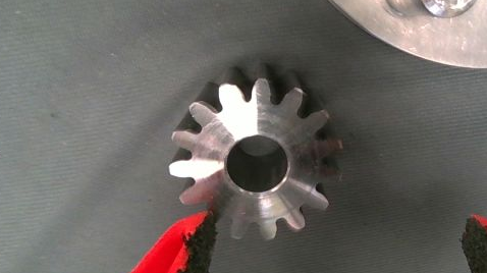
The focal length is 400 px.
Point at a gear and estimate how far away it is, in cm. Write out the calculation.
Pixel: (270, 175)
Opposite edges: (173, 140), (324, 175)
Apparent size = √((324 − 173)² + (175 − 140)²) = 155 px
True size ≈ 3.9 cm
Distance from the camera = focal length × true size / apparent size = 400 × 3.9 / 155 = 10.1 cm
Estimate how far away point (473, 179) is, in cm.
12.6
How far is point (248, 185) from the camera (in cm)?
10.3
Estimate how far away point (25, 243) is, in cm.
11.6
